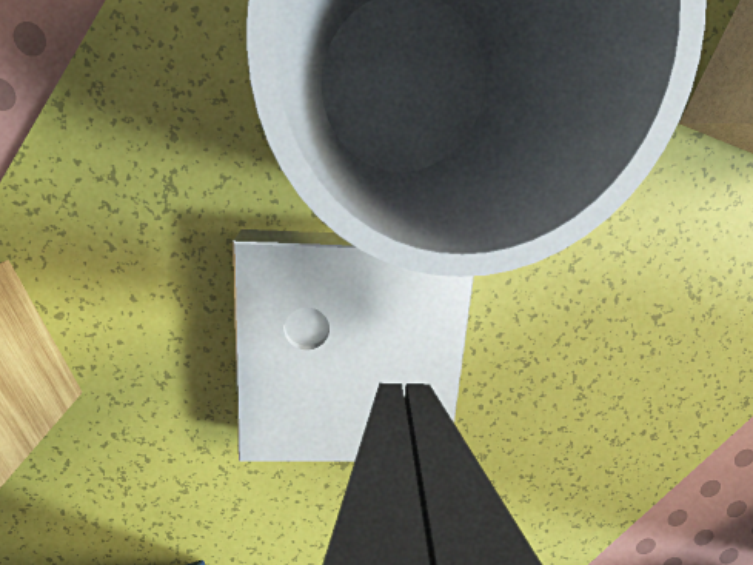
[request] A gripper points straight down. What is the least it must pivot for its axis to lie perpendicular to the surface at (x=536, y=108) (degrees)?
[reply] 81
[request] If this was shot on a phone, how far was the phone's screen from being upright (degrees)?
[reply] 73
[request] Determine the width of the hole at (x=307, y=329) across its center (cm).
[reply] 1.1
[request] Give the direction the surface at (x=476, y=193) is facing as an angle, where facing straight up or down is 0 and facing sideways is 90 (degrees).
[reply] 83
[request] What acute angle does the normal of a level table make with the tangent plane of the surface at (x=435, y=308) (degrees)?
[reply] 90
